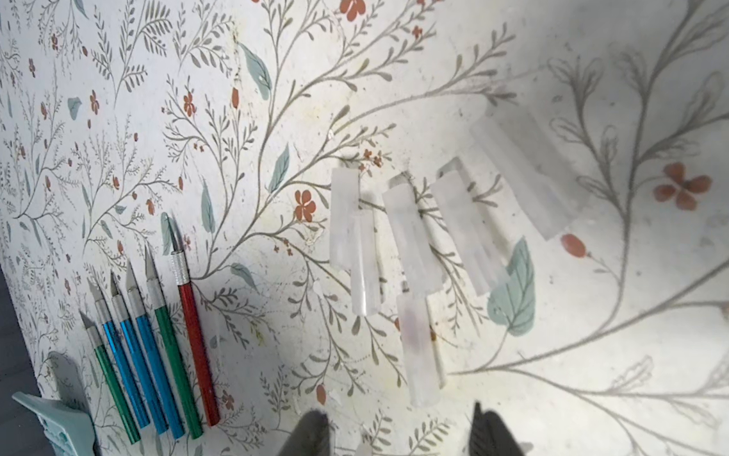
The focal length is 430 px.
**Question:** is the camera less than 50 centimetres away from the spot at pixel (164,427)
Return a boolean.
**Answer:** true

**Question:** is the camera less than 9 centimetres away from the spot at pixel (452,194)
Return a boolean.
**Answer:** false

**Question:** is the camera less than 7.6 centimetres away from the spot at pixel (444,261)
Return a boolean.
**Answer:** false

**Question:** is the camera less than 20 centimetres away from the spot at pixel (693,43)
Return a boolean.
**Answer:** true

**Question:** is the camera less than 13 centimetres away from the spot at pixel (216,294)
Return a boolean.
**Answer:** false

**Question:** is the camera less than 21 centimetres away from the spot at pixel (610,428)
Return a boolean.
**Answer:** true

